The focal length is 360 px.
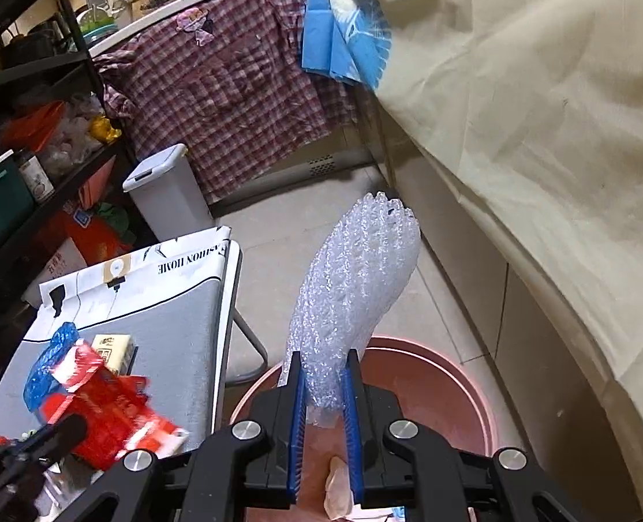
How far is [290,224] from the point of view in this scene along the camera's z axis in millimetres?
1148

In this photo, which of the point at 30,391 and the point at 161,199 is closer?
the point at 30,391

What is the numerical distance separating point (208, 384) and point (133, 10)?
1.80 m

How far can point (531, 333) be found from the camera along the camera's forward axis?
32.0 centimetres

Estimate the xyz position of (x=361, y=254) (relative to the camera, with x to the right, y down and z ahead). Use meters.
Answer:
(0.015, -0.003, 0.134)

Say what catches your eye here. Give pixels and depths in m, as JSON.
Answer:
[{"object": "white bin", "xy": [168, 193], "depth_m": 1.039}, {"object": "pink basin", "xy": [451, 390], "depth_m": 0.312}, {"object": "red carton", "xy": [110, 413], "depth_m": 0.168}]

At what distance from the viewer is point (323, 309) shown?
0.13 m

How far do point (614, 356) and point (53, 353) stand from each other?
53.0 centimetres

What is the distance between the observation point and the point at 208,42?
957 millimetres

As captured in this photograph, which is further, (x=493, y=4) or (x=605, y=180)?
(x=493, y=4)

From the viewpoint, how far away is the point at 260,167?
1.24 metres

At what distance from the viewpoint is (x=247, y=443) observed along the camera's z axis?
0.238 feet

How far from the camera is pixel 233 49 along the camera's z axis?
983 millimetres

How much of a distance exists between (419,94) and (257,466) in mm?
325

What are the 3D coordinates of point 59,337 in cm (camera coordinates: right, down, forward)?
(-36.9, 10.3, 39.1)

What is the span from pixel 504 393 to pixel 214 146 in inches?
44.84

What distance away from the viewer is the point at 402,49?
326mm

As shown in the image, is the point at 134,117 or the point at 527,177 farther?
the point at 134,117
